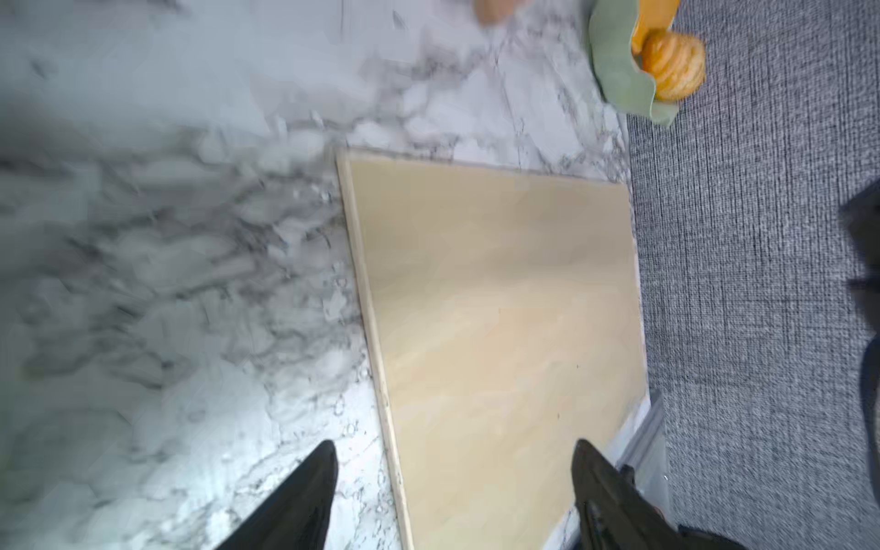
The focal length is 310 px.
the pale board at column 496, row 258 range from camera (inches): 9.4
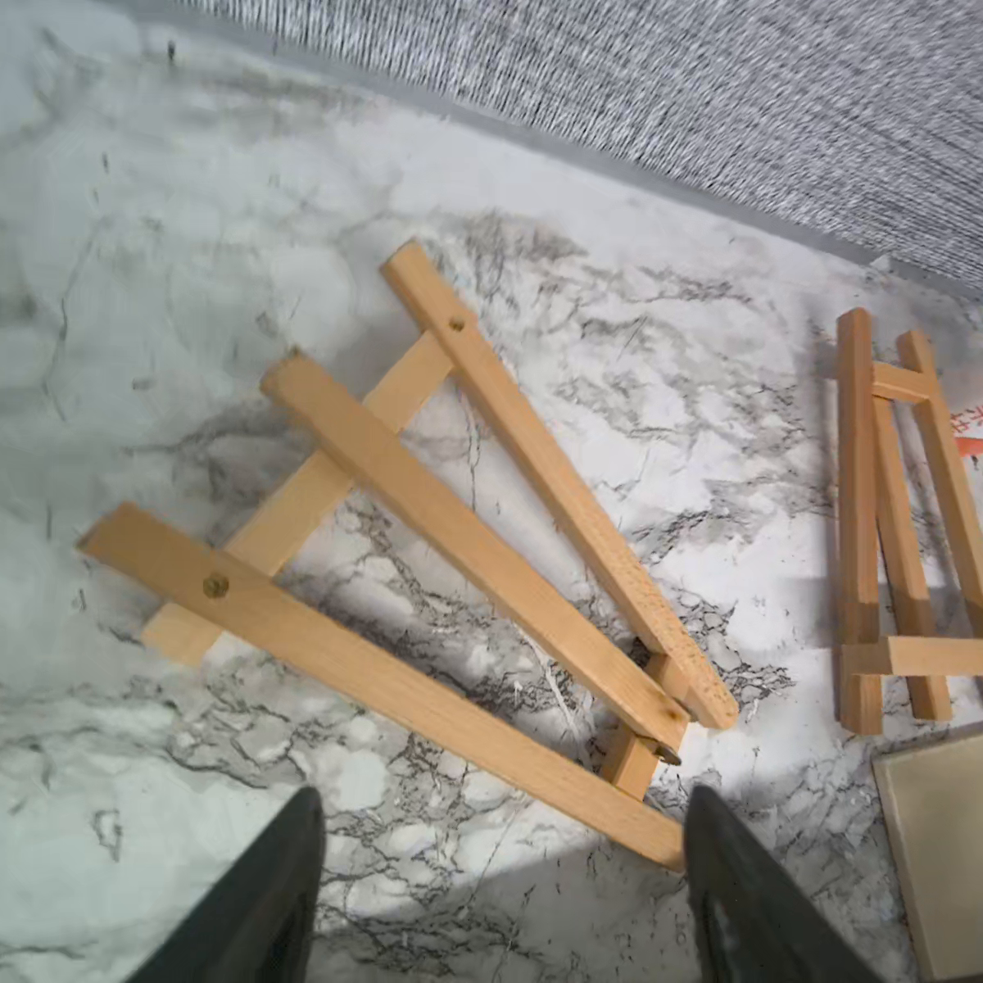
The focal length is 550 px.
the easel at column 917, row 657 range from camera (inches): 12.0
